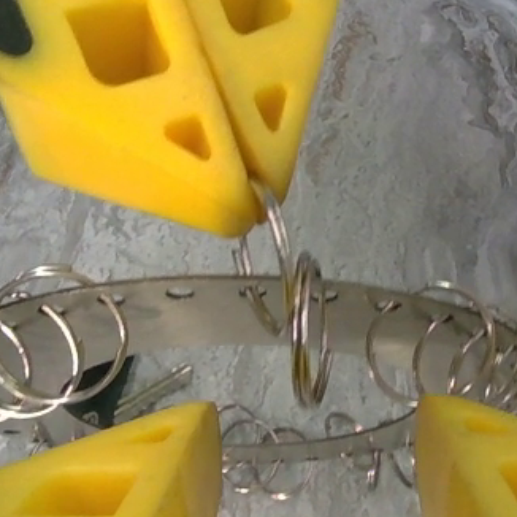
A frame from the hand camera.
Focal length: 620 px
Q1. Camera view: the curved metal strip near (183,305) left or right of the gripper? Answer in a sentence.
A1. Aligning the TCP with the curved metal strip near (183,305) requires a shift to the left.

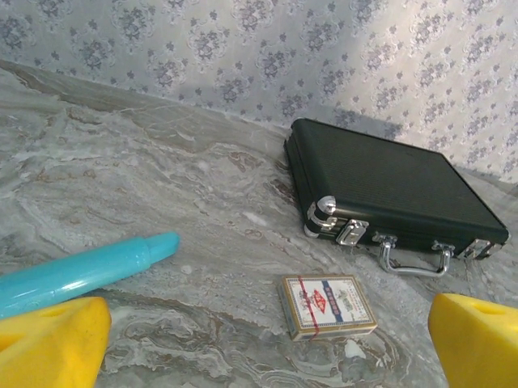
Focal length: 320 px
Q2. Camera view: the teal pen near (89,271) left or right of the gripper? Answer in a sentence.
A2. Aligning the TCP with the teal pen near (89,271) requires a shift to the left.

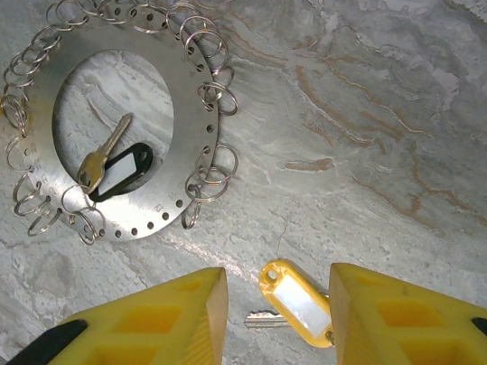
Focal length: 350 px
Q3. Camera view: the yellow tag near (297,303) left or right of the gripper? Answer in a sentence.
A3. Aligning the TCP with the yellow tag near (297,303) requires a shift to the right.

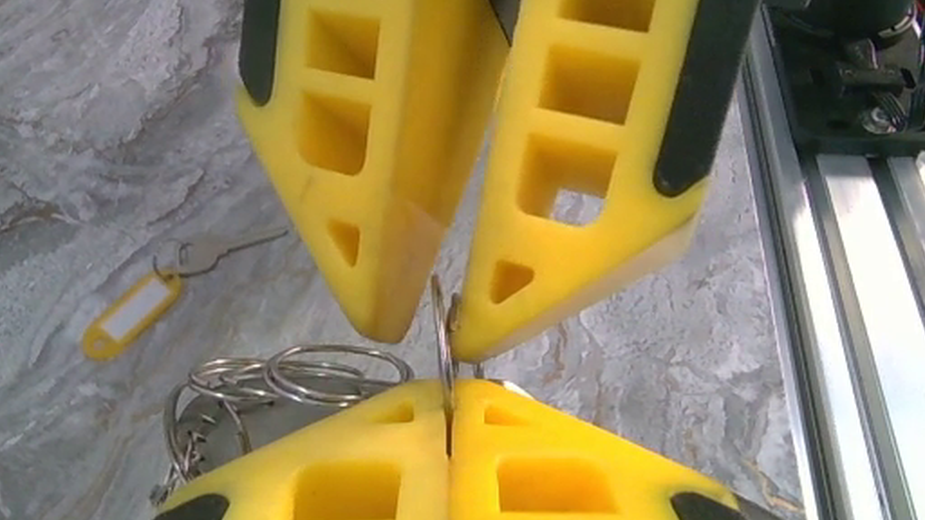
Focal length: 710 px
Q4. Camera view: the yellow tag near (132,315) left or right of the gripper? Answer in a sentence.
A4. Aligning the TCP with the yellow tag near (132,315) requires a shift to the left.

